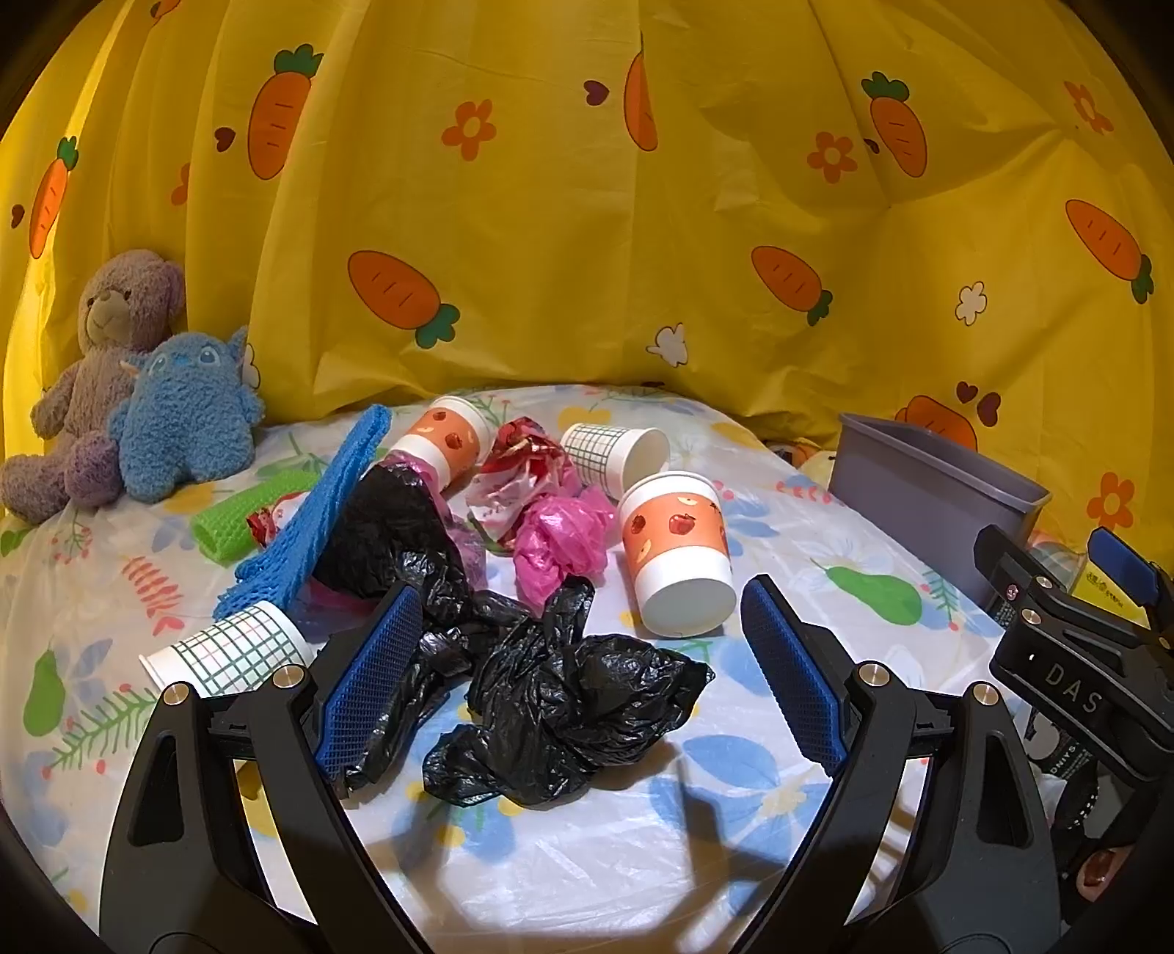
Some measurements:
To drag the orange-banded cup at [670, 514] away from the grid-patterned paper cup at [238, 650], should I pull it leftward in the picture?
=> No.
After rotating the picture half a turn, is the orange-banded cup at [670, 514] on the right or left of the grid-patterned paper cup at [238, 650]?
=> Left.
